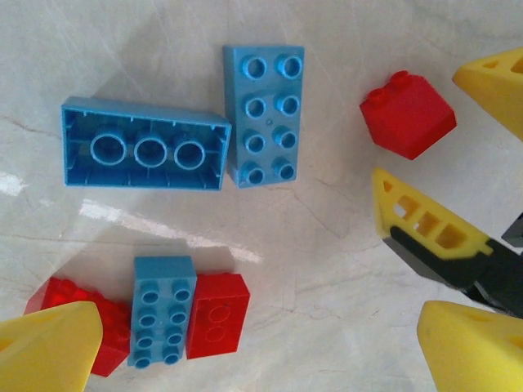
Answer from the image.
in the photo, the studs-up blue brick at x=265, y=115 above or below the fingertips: above
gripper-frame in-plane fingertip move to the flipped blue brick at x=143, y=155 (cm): left by 4.8; up by 2.9
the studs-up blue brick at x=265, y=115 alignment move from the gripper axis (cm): right by 0.4; up by 4.2
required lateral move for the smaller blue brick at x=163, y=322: left
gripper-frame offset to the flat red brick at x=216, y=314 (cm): left by 2.4; down by 7.0; forward by 6.9
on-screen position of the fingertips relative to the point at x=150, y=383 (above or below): above
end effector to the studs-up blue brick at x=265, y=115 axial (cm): 7.8
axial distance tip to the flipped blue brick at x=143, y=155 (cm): 6.0
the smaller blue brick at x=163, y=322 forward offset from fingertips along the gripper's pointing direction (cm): 6.0
